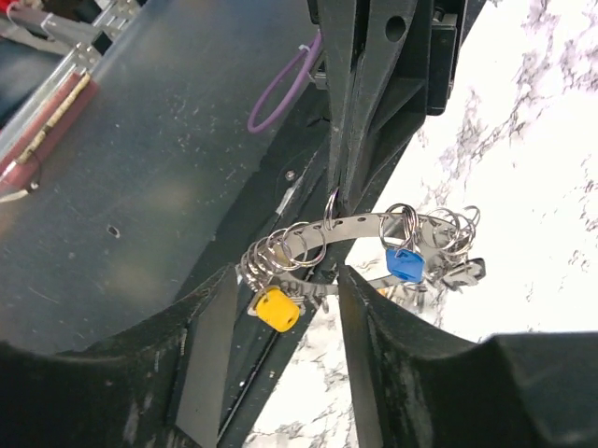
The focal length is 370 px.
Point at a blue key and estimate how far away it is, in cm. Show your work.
Pixel: (405, 265)
Opposite edges: (387, 263), (423, 268)
Apparent size = sqrt((423 - 387)^2 + (268 - 263)^2) = 36 px
Real size: about 1.6 cm
Distance from the camera = focal length * real size / apparent size = 370 * 1.6 / 36 = 16.4 cm
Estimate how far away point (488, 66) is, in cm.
43.6
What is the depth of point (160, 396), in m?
0.069
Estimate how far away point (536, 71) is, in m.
0.419
